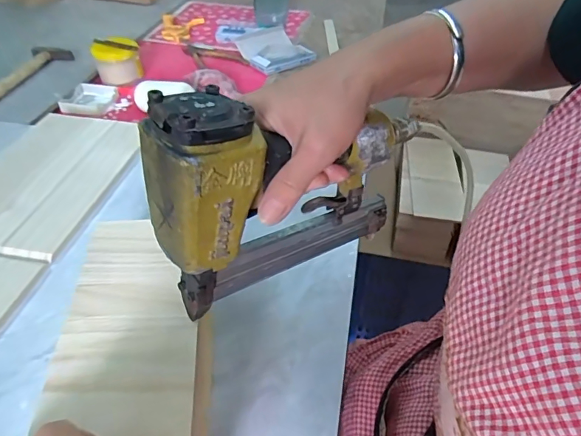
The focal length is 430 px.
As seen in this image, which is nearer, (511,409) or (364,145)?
(511,409)

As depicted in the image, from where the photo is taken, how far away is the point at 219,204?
0.25 m

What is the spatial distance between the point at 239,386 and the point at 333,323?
103mm

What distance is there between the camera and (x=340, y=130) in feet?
0.90

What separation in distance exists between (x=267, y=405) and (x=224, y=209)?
186 mm

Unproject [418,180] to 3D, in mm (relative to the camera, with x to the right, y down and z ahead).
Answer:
(251, -73, 845)

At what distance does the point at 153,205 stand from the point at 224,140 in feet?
0.22

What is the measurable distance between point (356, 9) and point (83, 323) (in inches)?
43.20

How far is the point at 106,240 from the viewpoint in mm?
398

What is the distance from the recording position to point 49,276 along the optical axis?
1.453 ft

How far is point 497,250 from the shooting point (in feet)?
0.61

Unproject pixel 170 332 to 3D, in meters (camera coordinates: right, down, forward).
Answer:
(-0.091, 0.087, 0.330)

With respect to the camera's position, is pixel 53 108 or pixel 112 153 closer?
pixel 112 153

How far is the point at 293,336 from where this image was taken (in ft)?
1.30

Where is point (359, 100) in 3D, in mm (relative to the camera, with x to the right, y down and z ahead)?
(45, -76, 279)

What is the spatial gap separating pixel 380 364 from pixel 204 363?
16.0cm

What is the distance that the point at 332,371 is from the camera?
0.37 metres

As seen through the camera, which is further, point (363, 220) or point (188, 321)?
point (363, 220)

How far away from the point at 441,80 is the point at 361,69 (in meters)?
0.07

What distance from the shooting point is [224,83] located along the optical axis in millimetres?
746

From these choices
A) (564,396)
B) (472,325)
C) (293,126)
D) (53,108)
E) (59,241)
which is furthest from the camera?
(53,108)

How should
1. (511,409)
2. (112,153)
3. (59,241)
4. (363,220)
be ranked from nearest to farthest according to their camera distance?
1. (511,409)
2. (363,220)
3. (59,241)
4. (112,153)

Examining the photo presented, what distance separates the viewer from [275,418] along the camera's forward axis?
0.34 metres
